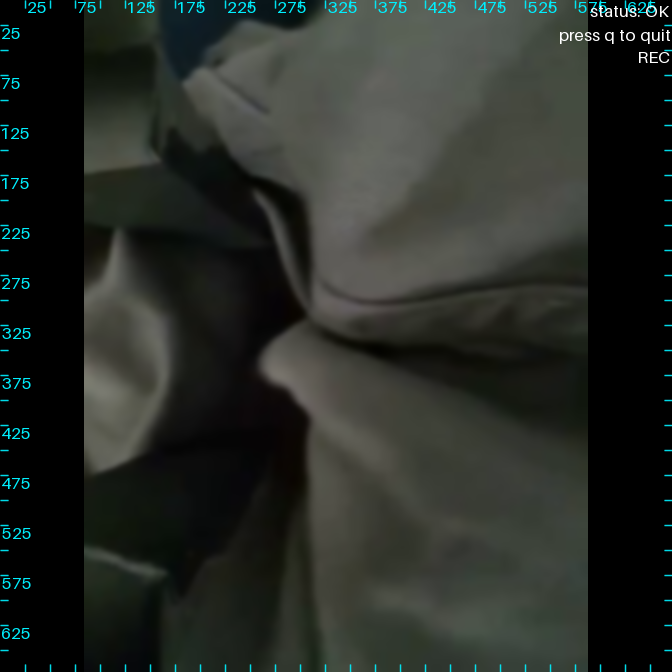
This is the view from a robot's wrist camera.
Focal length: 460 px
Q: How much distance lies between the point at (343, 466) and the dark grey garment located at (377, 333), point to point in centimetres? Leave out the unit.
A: 2.5
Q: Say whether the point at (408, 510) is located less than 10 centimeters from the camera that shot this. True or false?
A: true
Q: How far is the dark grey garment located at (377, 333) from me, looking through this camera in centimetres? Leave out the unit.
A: 8.5
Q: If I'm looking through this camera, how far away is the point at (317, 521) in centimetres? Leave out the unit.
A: 9.0
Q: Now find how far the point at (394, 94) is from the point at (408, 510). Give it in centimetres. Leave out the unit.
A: 7.2
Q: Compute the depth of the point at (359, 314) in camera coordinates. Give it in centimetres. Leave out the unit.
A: 8.2
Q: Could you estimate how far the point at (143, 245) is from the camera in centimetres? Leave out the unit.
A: 9.3
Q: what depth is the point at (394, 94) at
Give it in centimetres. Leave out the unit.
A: 7.6
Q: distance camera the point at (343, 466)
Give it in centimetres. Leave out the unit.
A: 8.6
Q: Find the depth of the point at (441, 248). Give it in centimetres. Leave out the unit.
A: 7.6
